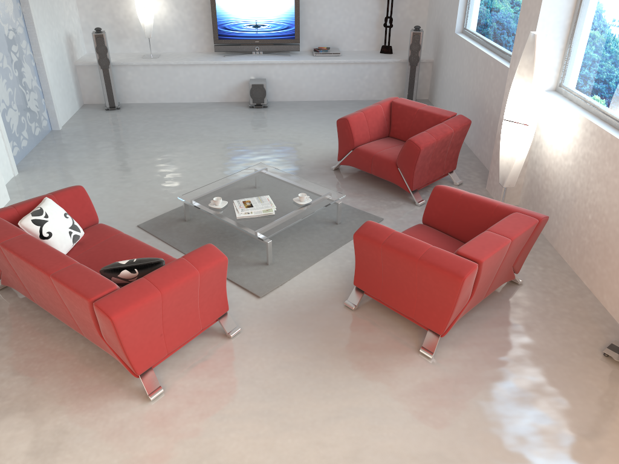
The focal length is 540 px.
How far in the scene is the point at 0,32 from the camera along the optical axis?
610 cm

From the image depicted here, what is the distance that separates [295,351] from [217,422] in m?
0.75

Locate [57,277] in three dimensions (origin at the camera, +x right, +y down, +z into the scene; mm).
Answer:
(-1502, 268, 3191)

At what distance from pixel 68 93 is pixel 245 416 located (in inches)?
251

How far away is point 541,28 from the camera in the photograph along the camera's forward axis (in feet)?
15.4

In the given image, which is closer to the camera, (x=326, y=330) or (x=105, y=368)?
(x=105, y=368)

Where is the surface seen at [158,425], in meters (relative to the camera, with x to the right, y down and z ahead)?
(-0.89, 1.14, 3.16)

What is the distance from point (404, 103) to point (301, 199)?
6.70ft

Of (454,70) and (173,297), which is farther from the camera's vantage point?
(454,70)

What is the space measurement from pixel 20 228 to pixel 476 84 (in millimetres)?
5324

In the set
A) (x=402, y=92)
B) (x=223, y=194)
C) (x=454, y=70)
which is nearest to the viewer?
(x=223, y=194)

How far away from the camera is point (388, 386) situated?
3.44 m

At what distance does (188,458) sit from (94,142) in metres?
5.18

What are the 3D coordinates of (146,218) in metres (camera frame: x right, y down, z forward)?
(-1.61, -0.13, 5.30)

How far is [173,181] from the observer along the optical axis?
19.8 ft

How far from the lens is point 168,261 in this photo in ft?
12.9

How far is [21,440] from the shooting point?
10.1 ft

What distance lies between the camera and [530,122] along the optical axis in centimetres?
461

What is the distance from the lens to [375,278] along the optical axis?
3.93 metres

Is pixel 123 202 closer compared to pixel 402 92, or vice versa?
pixel 123 202

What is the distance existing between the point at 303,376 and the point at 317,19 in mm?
6690

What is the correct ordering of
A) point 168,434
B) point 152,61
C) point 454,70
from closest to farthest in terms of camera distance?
point 168,434, point 454,70, point 152,61

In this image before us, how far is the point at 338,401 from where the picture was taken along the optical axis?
3329 mm
